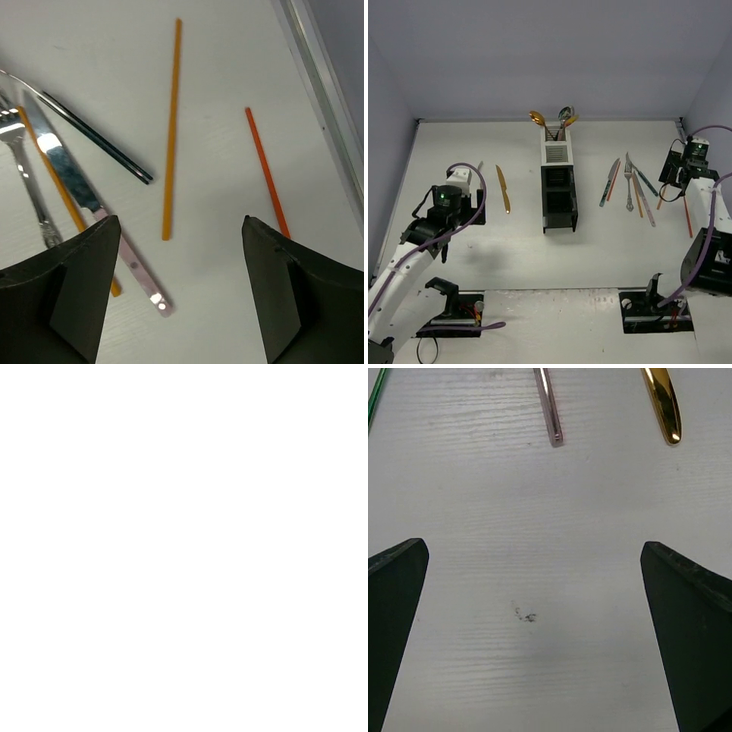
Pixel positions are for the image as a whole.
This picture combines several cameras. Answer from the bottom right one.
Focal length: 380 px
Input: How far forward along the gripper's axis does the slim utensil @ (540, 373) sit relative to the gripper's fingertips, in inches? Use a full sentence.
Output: The approach depth from the fingertips to the slim utensil @ (540, 373) is about 6.8 in.
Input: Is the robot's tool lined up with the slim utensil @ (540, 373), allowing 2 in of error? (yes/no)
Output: Yes
